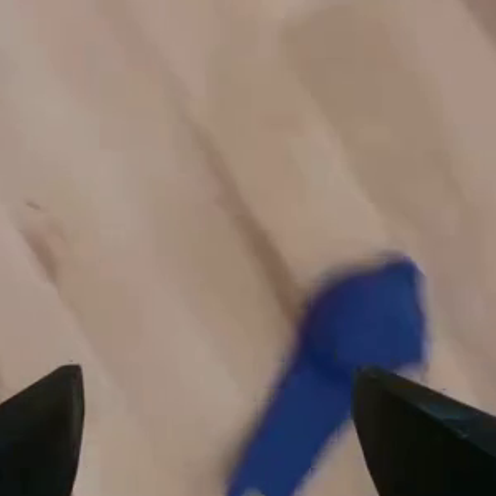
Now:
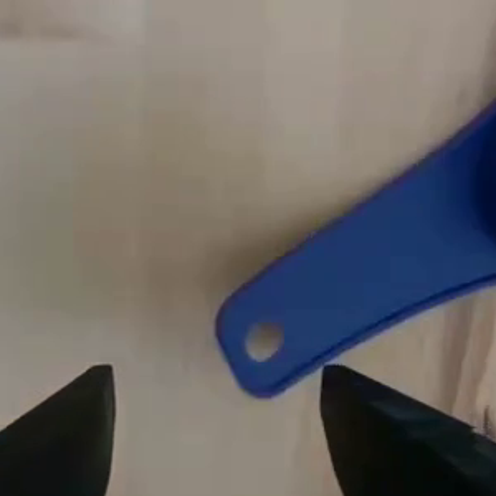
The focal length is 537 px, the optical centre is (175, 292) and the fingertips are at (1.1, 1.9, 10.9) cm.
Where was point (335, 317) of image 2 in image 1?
[288, 470]
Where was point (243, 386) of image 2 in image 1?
out of view
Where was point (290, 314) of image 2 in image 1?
[265, 478]
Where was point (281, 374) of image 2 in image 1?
out of view
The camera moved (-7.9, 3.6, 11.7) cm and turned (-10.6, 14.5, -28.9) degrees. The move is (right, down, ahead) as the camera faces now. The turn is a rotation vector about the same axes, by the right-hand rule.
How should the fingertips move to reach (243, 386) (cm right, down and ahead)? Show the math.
In image 1: out of view, so can't triangulate
Estimated depth ≈ 13.8 cm
Right of the camera = (x - centre x) · depth / focal length = (243 - 175) · 13.8 / 537 = 1.7 cm
Down from the camera = (y - centre y) · depth / focal length = (386 - 292) · 13.8 / 537 = 2.4 cm
Offset = (right, down, depth) - fingertips = (1.7, 2.4, 13.8) - (1.1, 1.9, 10.9) = (0.6, 0.5, 2.9) cm
Between the fingers? no
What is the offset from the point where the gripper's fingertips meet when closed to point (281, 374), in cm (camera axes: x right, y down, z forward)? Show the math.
In image 1: out of view, so can't triangulate
Estimated depth ≈ 13.9 cm
Right of the camera = (x - centre x) · depth / focal length = (281 - 175) · 13.9 / 537 = 2.7 cm
Down from the camera = (y - centre y) · depth / focal length = (374 - 292) · 13.9 / 537 = 2.1 cm
Offset = (right, down, depth) - fingertips = (2.7, 2.1, 13.9) - (1.1, 1.9, 10.9) = (1.6, 0.2, 3.0) cm
Between the fingers? no
